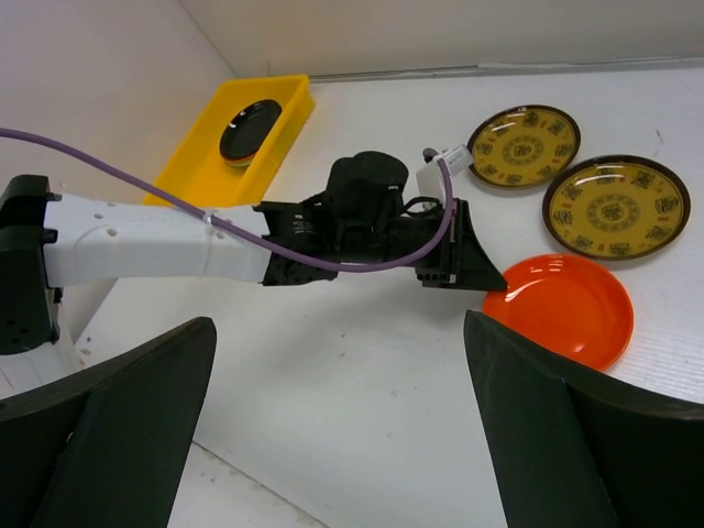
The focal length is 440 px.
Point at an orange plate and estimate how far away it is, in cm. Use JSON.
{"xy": [563, 301], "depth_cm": 48.1}
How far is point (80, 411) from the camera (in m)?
0.077
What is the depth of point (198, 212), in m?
0.373
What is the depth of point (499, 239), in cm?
55.9
